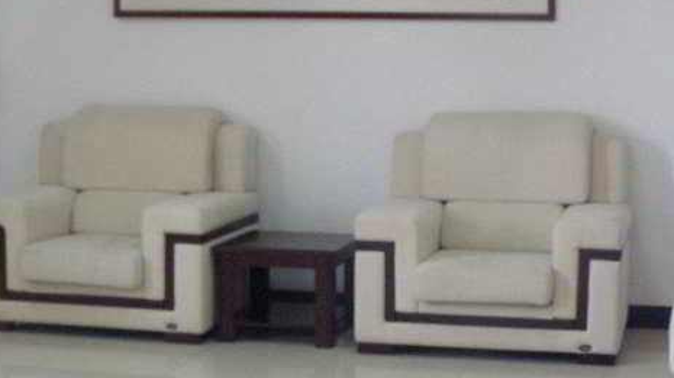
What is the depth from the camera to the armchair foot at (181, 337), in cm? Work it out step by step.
Opposite edges: (159, 336), (207, 337)
True span parallel to the image plane ≈ 22.4 cm
Apparent span = √((207 − 159)² + (337 − 336)²) = 48 px
Focal length ≈ 1270 px
Depth = focal length × true span ÷ apparent span = 1270 × 22.4 ÷ 48 = 592.7 cm
